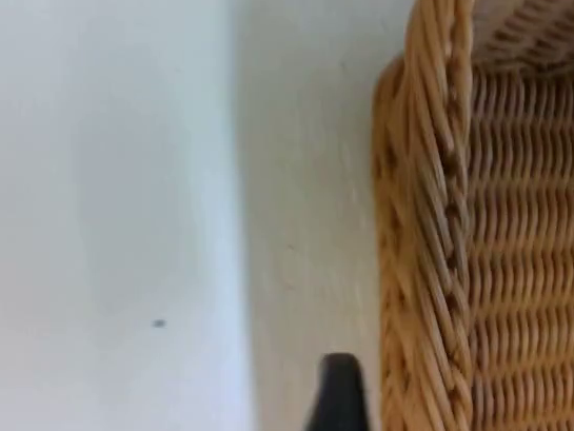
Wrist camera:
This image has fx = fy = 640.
Input: I want to know how far pixel (355, 167) is from the camera. (in cm)
Output: 23.9 cm
Input: Quick one: depth of pixel (55, 175) (cm)?
Output: 19.7 cm
Input: Need depth of pixel (324, 130) from the camera. (in cm)
Output: 23.4 cm
Input: how far away is pixel (158, 417) from the camera in this shot
(in cm)
Output: 21.5 cm
Input: From this vantage point, how far off is pixel (184, 75) (cm)?
Output: 21.1 cm
